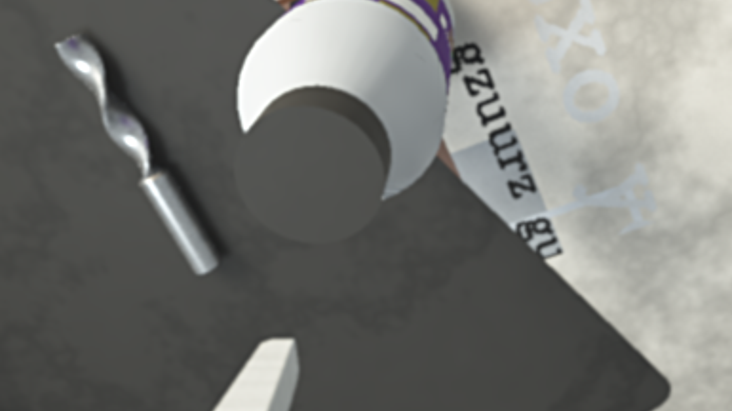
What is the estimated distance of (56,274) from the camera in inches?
12.83

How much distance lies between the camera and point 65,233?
0.315m

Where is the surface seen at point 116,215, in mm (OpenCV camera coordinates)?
(-100, 4, 308)

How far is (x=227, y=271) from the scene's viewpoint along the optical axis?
1.029 ft

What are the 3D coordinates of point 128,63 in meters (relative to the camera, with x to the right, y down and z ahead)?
(-0.086, -0.052, 0.277)

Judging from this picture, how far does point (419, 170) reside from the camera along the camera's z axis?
0.179 m

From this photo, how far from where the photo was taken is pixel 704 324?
29.4 cm

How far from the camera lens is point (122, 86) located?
0.923 ft

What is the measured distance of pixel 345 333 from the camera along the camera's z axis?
1.053ft

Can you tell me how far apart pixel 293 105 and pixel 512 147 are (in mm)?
149

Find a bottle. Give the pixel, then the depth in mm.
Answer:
(345,99), 145 mm

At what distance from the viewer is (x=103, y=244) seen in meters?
0.315
